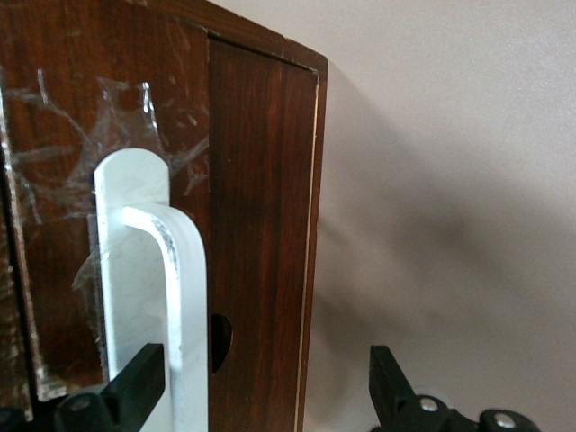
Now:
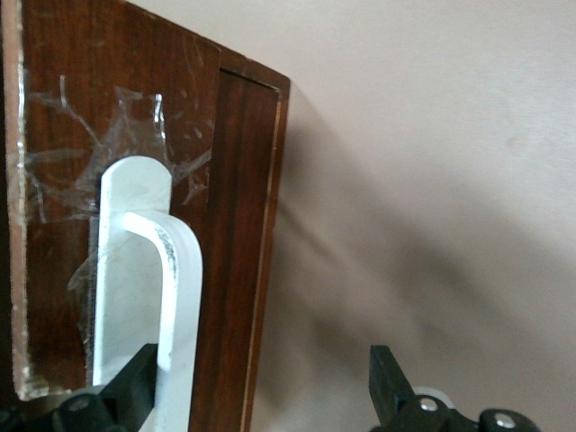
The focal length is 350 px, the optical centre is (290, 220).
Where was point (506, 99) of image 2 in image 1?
out of view
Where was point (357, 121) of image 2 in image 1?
[409, 100]
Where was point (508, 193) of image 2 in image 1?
out of view
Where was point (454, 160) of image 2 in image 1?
[529, 136]
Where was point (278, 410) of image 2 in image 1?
[333, 411]
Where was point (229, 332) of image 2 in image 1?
[279, 337]
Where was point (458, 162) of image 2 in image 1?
[535, 137]
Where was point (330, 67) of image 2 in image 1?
[374, 40]
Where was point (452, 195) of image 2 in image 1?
[527, 176]
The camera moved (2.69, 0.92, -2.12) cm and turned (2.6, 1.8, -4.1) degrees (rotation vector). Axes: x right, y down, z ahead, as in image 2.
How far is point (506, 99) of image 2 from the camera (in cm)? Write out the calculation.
In image 1: out of view, so can't triangulate
Depth ≈ 20.6 cm
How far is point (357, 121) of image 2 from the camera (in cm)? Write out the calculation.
In image 1: (409, 100)
Lens distortion: small
Corrected for the turn = (409, 100) rotated by (-2.6, -1.8, 4.1) degrees = (403, 127)
Disparity in x = 403 - 357 = 46 px
Pixels from centre = 403 - 290 = 113 px
Depth = (focal length · move right - pixels from centre · move ahead) / disparity = (350 · 2.69 - 113 · (-2.12)) / 46 = (941.5 - (-239.56)) / 46 = 1181.06 / 46 = 25.7 cm
